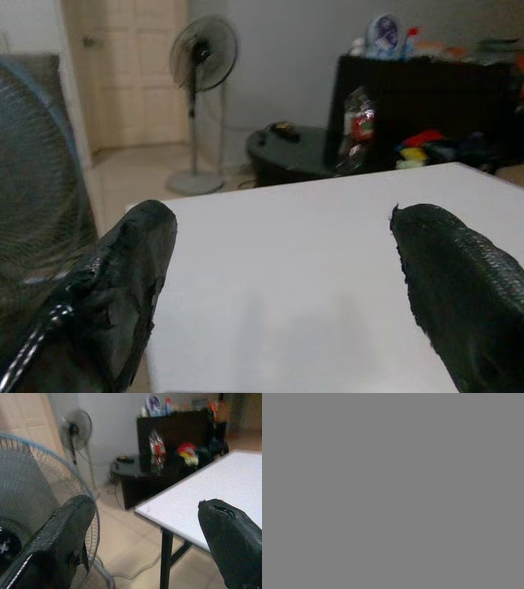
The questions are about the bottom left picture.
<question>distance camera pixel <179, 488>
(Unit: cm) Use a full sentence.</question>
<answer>From the viewpoint of this photo, pixel <179, 488> is 55.1 centimeters away.</answer>
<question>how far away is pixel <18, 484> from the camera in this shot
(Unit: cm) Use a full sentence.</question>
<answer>Pixel <18, 484> appears at a camera distance of 32.1 centimeters.</answer>
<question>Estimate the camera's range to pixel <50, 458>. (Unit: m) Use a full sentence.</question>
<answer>Pixel <50, 458> sits 0.348 meters from the camera.</answer>
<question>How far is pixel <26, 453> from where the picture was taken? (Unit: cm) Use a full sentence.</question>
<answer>Pixel <26, 453> sits 32.2 centimeters from the camera.</answer>
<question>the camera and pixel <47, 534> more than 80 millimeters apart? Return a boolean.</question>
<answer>false</answer>
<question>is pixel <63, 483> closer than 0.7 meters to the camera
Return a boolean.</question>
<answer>true</answer>
